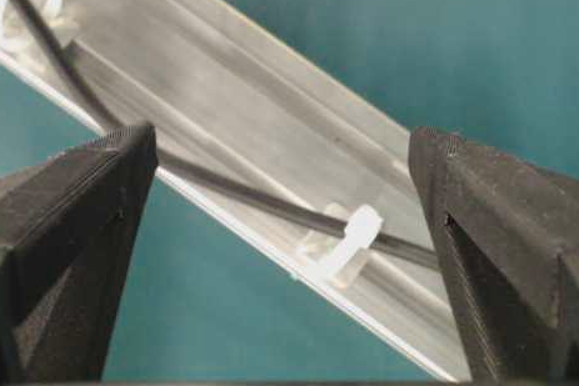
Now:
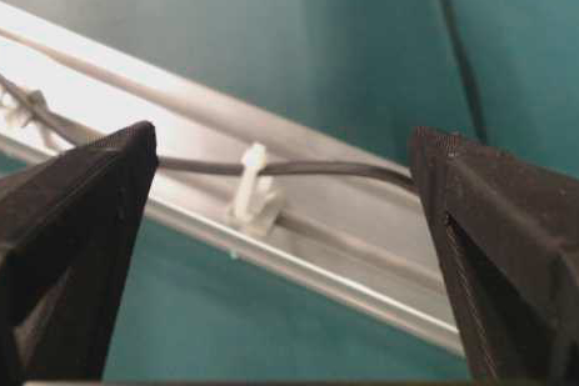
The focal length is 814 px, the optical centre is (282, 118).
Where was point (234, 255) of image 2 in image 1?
[294, 277]
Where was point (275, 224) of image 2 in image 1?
[361, 275]
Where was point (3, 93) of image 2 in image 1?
[24, 17]
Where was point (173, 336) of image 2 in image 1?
[202, 366]
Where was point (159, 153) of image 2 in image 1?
[224, 141]
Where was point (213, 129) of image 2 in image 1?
[300, 119]
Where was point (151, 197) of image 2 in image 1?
[205, 204]
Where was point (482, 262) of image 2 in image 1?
on the gripper
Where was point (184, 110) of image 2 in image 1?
[266, 83]
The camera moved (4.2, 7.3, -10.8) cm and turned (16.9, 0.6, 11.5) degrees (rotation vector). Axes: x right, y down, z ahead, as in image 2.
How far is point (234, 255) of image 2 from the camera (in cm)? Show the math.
Same point in image 1: (294, 277)
Lens distortion: small
With the camera's turn undone = (294, 277) rotated by (-16.9, -0.6, -11.5) degrees = (347, 542)
Shift in y = 542 - 255 = 287 px
Pixels from centre = 542 - 118 = 424 px
Depth = (focal length * move down - pixels from centre * move ahead) / shift = (814 * 7.3 - 424 * (-10.8)) / 287 = (5942.2 - (-4579.2)) / 287 = 10521.4 / 287 = 36.7 cm
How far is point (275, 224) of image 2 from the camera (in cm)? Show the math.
Same point in image 1: (361, 275)
Lens distortion: small
With the camera's turn undone = (361, 275) rotated by (-16.9, -0.6, -11.5) degrees = (419, 524)
Shift in y = 524 - 224 = 300 px
Pixels from centre = 524 - 118 = 406 px
Depth = (focal length * move down - pixels from centre * move ahead) / shift = (814 * 7.3 - 406 * (-10.8)) / 300 = (5942.2 - (-4384.8)) / 300 = 10327 / 300 = 34.4 cm
